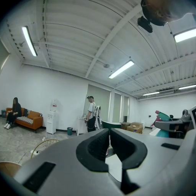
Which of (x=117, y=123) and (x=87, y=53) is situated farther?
(x=117, y=123)

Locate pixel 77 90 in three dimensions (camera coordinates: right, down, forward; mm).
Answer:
(-998, -341, 2797)

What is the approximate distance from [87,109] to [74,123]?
2.826ft

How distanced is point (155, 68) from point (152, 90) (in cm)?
242.9

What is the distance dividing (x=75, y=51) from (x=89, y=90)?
1.903 m

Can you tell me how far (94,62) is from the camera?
179.7cm

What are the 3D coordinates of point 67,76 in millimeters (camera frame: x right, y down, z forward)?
(-1501, -1070, 2683)

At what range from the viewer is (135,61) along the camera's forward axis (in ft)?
4.934

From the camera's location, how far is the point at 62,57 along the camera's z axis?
6.154 ft

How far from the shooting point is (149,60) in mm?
1231

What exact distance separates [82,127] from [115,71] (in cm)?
247.0

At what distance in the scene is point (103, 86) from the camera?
3.454m

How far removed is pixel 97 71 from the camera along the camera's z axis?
2532 mm

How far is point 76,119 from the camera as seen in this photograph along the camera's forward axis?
2.563m

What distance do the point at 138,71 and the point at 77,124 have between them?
3.539 metres

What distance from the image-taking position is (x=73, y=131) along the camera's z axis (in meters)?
2.420

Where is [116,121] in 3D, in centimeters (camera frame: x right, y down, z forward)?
(122.6, 158.4, 353.9)

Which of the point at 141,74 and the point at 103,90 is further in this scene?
the point at 103,90

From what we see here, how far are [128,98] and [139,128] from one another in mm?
2591

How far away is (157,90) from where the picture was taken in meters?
2.748

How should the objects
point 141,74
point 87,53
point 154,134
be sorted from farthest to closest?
point 141,74
point 87,53
point 154,134

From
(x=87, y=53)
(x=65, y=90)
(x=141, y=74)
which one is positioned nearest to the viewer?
(x=87, y=53)

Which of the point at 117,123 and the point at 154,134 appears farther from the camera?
the point at 117,123
